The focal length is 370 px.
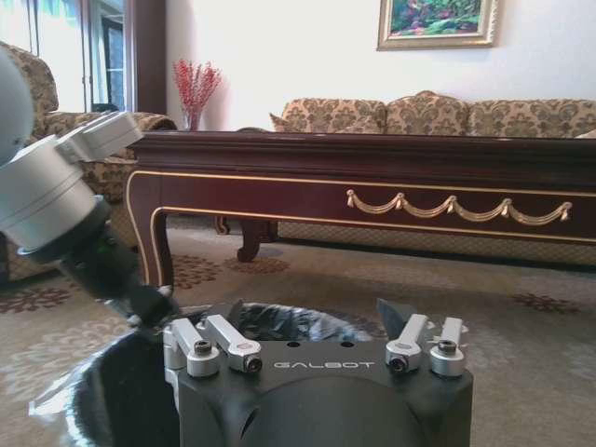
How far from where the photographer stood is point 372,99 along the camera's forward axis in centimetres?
276.3

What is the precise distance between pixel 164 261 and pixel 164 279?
0.052 m

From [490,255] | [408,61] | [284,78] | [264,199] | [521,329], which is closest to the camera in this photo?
[264,199]

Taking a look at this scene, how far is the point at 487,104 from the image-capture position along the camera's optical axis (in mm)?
2334

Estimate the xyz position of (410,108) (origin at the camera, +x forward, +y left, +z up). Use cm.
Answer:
(245.0, -78.9, 79.5)

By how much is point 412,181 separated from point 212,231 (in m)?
1.813

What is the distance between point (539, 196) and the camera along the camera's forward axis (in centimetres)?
74.0

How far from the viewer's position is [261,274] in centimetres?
150.5

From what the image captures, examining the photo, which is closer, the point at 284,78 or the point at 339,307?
the point at 339,307

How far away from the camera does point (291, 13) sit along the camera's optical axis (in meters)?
2.822

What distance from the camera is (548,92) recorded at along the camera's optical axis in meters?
2.461

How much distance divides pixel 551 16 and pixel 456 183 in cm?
248.8

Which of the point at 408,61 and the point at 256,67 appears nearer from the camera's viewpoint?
the point at 408,61

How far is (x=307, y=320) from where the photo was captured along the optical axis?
13.78 inches

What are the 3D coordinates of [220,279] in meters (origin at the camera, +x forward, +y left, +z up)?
(1.392, 0.278, -0.205)

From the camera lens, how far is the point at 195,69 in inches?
121.38

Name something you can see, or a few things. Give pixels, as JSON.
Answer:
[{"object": "trash bin", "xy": [122, 392]}]

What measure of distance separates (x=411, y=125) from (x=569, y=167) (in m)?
1.820
